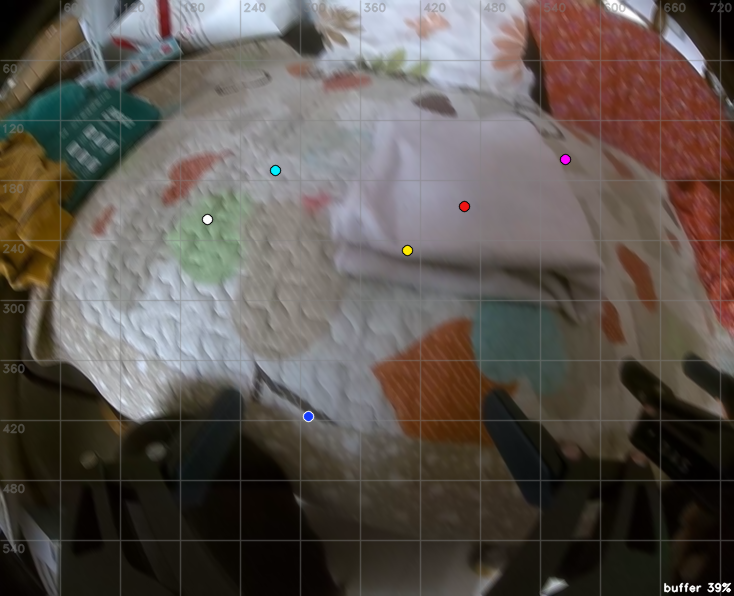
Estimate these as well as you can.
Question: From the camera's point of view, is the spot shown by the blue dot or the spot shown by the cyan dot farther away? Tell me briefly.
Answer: The spot shown by the cyan dot.

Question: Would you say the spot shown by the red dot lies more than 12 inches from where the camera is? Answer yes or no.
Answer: no

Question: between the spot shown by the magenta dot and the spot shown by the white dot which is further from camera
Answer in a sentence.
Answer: The spot shown by the magenta dot, it's more distant.

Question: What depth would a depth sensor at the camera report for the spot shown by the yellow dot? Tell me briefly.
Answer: 6.9 inches, roughly.

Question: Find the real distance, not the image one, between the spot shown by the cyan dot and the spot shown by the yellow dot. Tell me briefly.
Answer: Just about 7.1 inches.

